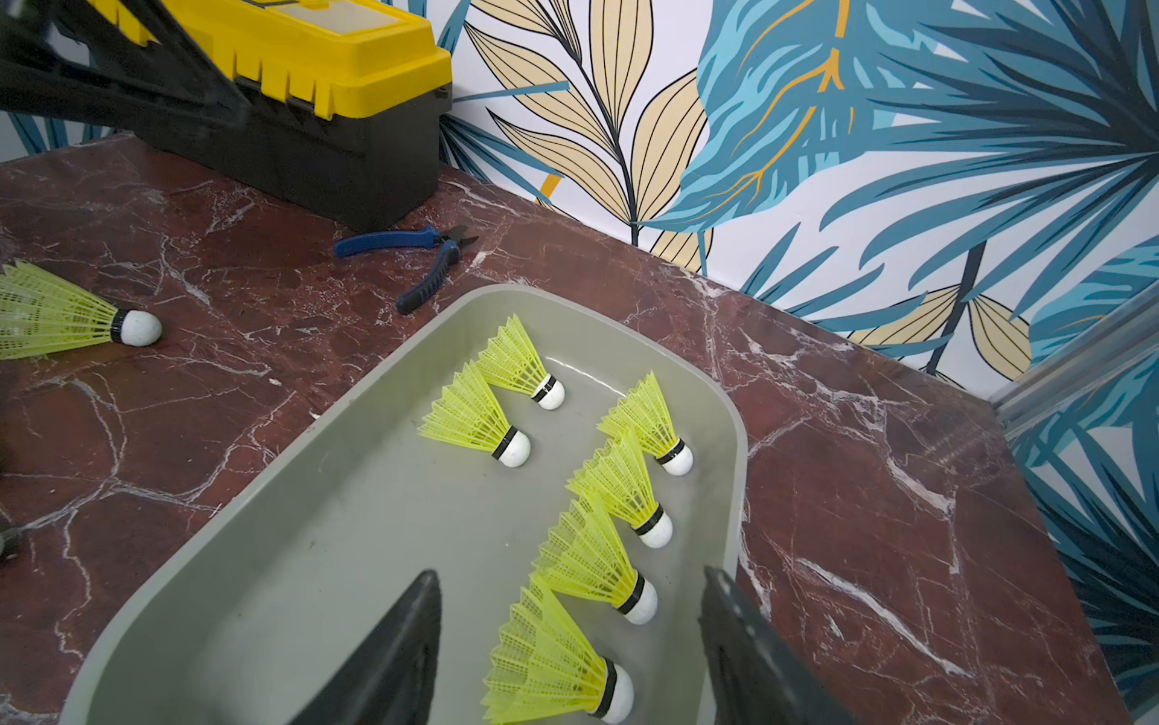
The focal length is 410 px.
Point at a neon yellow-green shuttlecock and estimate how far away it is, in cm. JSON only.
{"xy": [465, 418], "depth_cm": 29.8}
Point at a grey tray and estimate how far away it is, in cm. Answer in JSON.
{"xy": [372, 504], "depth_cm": 28.2}
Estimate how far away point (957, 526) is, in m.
0.379
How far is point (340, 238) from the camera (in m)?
0.459
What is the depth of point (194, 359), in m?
0.327
